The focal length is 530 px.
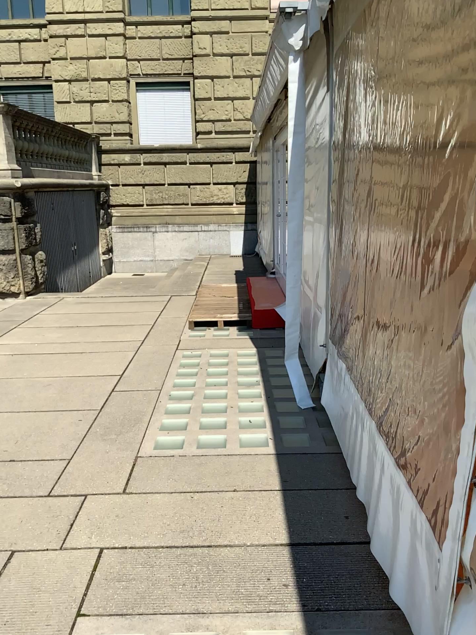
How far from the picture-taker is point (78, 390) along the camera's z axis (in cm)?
435

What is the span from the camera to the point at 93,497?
9.24 feet

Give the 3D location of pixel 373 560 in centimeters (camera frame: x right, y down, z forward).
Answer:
(58, 105, 230)

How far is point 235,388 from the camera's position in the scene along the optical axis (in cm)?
441

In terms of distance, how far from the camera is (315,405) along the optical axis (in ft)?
12.9

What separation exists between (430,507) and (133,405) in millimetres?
2520

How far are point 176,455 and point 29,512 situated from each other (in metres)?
0.90

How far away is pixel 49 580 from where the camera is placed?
221 centimetres

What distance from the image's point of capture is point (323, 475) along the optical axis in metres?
2.99

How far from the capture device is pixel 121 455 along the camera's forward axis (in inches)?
128

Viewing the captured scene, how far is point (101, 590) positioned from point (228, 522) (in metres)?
0.67

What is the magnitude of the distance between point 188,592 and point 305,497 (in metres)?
0.87

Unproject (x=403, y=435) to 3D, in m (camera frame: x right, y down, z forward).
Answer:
(0.64, 0.46, 2.06)

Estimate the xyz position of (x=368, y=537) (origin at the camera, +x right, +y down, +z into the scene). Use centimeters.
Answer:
(59, 101, 244)

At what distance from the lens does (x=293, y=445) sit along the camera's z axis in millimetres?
3372

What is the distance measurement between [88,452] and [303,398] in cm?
165

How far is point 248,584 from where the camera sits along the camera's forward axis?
216cm

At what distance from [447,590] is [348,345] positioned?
181cm
